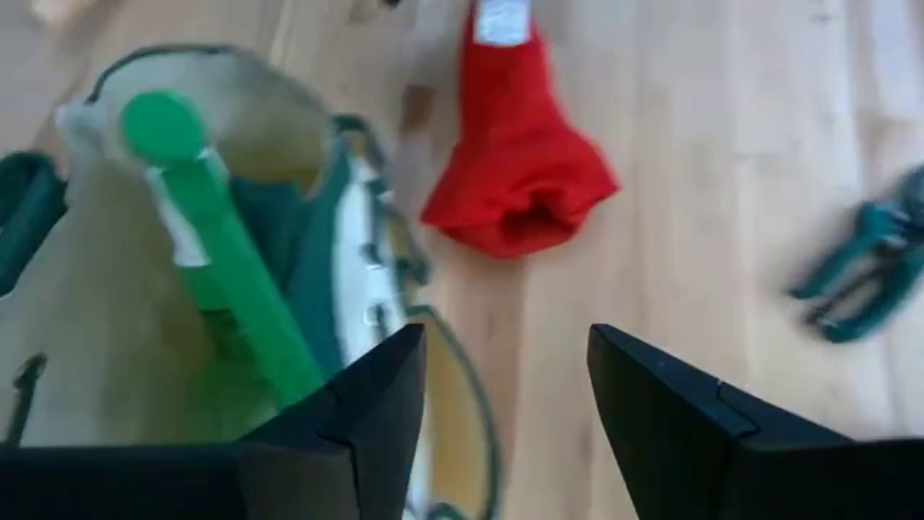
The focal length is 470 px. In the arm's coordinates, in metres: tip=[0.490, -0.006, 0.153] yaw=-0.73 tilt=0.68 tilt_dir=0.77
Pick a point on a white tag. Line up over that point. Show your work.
White tag: pixel (501, 20)
Going straight down, the gripper lands at: (473, 385)
Error right in the image ≈ 0.009 m
Error up in the image ≈ 0.179 m
Image right, in the arm's axes = (cos(yaw), sin(yaw)) = (cos(-0.73), sin(-0.73)) = (0.745, -0.667)
Image up, in the arm's axes = (-sin(yaw), cos(yaw)) = (0.667, 0.745)
Move = error right × image right + error up × image up = 0.009 × (0.745, -0.667) + 0.179 × (0.667, 0.745) = (0.126, 0.127) m
Target = tip + move = (0.490, -0.006) + (0.126, 0.127) = (0.616, 0.121) m
Distance to move = √(0.126² + 0.127²) = 0.179 m
Already lined up (within 0.02 m)? 0.179 ≥ 0.02, so no
